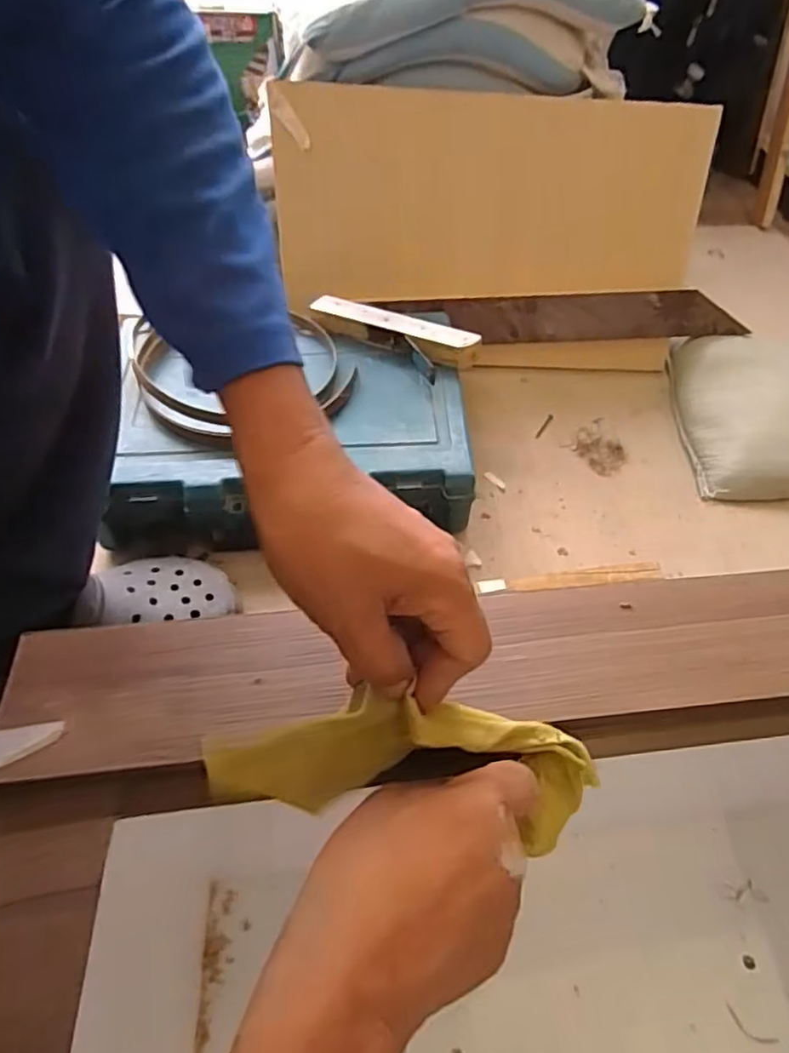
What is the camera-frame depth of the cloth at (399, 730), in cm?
34.0
